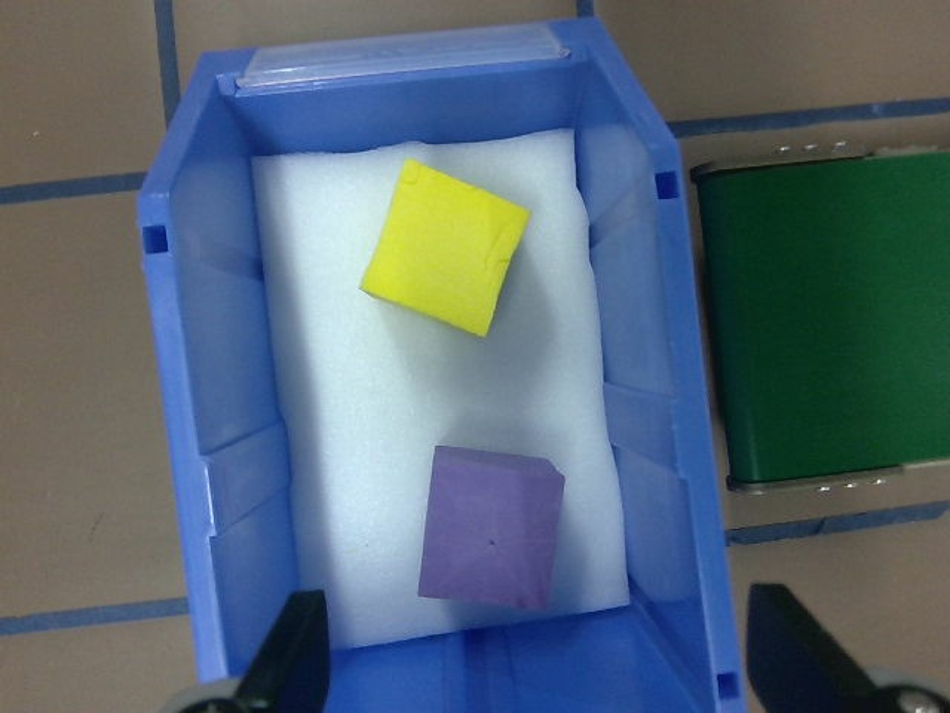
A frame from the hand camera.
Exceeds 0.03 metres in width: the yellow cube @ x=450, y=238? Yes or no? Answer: Yes
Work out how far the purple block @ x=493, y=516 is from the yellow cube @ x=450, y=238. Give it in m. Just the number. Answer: 0.123
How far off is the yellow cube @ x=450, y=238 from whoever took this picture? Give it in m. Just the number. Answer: 0.298
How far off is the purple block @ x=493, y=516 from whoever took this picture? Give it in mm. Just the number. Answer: 301
